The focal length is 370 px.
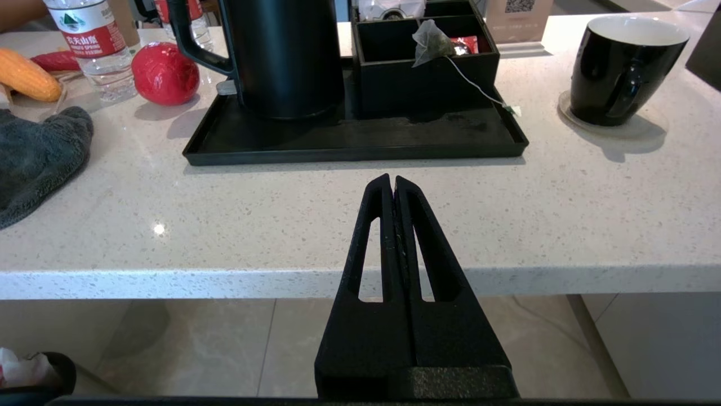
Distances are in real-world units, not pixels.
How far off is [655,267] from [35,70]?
743 millimetres

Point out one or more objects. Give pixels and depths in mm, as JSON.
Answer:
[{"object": "grey-green tea bag", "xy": [431, 43], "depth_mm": 402}, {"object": "grey cloth", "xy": [39, 158], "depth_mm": 367}, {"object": "black tray", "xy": [355, 144], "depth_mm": 395}, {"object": "dark cup", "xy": [622, 68], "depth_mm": 355}, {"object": "corn cob", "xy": [27, 76], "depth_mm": 485}, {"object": "black divided box", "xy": [427, 68], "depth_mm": 419}]

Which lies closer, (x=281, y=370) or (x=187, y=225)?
(x=187, y=225)

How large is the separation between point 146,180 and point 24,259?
118mm

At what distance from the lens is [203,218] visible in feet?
1.086

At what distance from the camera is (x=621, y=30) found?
1.245 ft

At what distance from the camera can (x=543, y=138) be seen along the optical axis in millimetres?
394

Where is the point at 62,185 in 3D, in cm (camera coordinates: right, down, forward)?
(-30.4, -2.3, 36.9)

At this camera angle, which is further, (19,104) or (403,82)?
(19,104)

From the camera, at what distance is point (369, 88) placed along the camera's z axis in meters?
0.426

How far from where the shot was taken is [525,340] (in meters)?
1.120

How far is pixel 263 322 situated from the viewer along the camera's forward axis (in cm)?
119.4

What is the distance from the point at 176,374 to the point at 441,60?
3.759 ft

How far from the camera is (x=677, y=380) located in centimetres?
79.1

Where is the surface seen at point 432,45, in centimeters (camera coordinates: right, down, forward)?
(8.1, -18.1, 40.4)

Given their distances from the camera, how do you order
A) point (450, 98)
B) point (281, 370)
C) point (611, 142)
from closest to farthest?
1. point (611, 142)
2. point (450, 98)
3. point (281, 370)

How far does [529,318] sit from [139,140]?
1.180m

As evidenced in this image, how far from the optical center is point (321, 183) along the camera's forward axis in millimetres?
358
